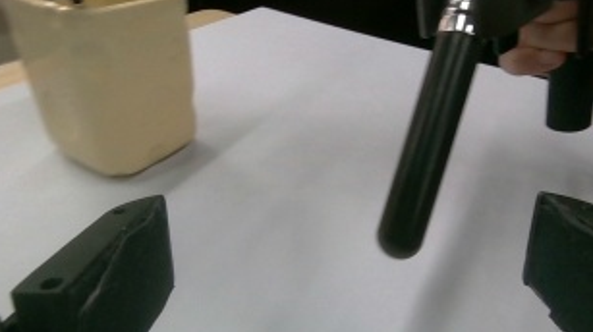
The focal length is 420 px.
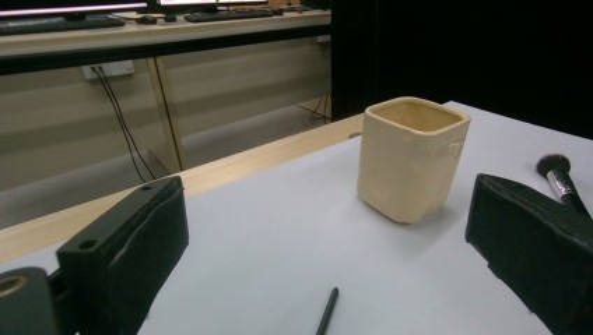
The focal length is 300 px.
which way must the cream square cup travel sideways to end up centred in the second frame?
Left.

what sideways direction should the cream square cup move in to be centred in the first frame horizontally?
Right.

